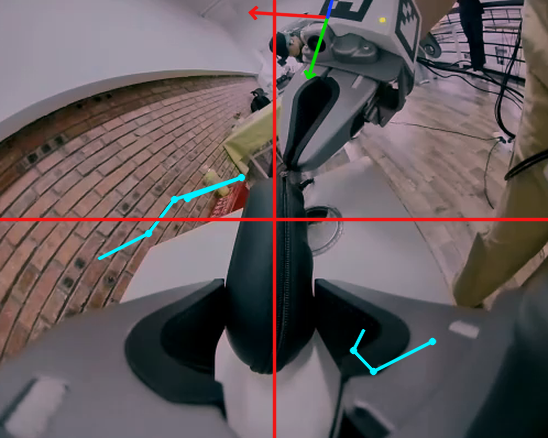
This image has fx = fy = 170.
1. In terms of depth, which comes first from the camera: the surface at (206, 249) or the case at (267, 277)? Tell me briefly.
Going with the case at (267, 277).
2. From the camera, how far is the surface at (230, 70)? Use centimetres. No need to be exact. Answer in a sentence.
The depth is 172 centimetres.
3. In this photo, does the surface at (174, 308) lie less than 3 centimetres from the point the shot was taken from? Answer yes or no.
No.
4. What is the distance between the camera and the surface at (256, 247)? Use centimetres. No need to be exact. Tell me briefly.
Roughly 11 centimetres.
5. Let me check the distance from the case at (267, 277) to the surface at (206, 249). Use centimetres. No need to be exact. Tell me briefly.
About 20 centimetres.
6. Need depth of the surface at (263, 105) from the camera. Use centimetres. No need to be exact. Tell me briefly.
Maybe 214 centimetres.
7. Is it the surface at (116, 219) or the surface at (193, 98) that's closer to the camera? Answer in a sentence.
The closer one is the surface at (116, 219).
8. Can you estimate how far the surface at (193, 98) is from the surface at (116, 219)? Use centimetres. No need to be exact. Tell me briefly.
Approximately 120 centimetres.
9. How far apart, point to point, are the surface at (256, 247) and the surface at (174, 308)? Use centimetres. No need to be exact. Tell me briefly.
6 centimetres
